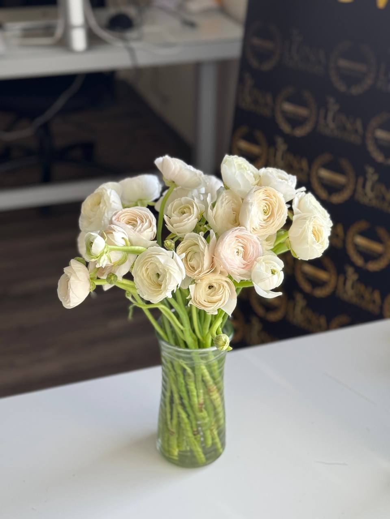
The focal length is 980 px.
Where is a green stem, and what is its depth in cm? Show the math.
Pixel: (162, 213)
Endpoints: (157, 242), (172, 183)
Span in the image = √((172 − 157)² + (242 − 183)²) = 61 px
Actual span ≈ 8.2 cm
Depth = focal length × actual span ÷ span in the image = 980 × 8.2 ÷ 61 = 131.7 cm
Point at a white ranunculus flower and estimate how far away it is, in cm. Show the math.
Pixel: (157, 273)
Endpoints: (146, 299), (168, 250)
Span in the image = √((168 − 146)² + (299 − 250)²) = 54 px
Actual span ≈ 6.4 cm
Depth = focal length × actual span ÷ span in the image = 980 × 6.4 ÷ 54 = 116.1 cm
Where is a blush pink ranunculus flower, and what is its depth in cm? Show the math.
Pixel: (237, 252)
Endpoints: (237, 227), (238, 281)
Span in the image = √((238 − 237)² + (281 − 227)²) = 54 px
Actual span ≈ 6.5 cm
Depth = focal length × actual span ÷ span in the image = 980 × 6.5 ÷ 54 = 118.0 cm
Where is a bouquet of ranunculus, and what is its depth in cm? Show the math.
Pixel: (193, 274)
Endpoints: (161, 452), (226, 155)
Span in the image = √((226 − 161)² + (452 − 155)²) = 304 px
Actual span ≈ 38.5 cm
Depth = focal length × actual span ÷ span in the image = 980 × 38.5 ÷ 304 = 124.1 cm
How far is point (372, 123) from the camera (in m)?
2.069
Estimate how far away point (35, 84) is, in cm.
326.4
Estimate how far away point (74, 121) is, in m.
4.605
